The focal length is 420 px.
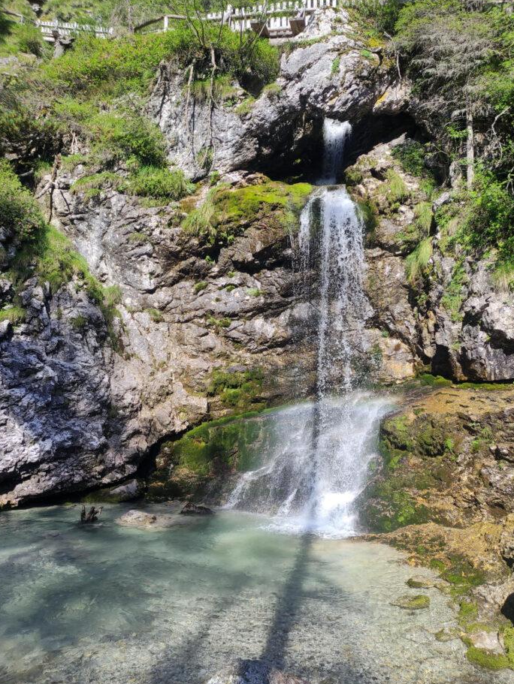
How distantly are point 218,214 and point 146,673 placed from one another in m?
11.8

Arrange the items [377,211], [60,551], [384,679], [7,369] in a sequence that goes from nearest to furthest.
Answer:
[384,679]
[60,551]
[7,369]
[377,211]

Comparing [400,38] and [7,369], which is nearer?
[7,369]

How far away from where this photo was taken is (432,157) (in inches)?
534

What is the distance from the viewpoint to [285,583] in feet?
19.0

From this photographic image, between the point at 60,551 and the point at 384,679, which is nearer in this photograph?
the point at 384,679

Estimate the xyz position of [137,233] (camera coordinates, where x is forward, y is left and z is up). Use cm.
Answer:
(1365, 383, 349)

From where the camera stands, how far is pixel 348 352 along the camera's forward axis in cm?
1297

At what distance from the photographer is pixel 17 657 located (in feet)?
13.6

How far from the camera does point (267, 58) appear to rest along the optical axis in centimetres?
1660

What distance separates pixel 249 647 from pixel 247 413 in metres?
7.98

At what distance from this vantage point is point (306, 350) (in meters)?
13.1

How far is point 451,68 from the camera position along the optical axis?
12.3 metres

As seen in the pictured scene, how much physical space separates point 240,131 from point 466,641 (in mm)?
15608

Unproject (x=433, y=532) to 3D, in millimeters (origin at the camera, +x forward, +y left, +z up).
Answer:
(6938, -2981, -3217)

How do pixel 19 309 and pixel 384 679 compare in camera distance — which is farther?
pixel 19 309

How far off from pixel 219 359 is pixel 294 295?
314 centimetres

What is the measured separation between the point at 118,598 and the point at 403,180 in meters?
13.5

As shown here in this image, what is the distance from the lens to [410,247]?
12.7 metres

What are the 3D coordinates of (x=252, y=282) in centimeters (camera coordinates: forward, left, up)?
(1337, 15, 187)

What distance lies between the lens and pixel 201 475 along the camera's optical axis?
420 inches

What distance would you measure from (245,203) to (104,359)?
6379mm

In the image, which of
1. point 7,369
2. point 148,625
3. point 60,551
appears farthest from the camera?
point 7,369
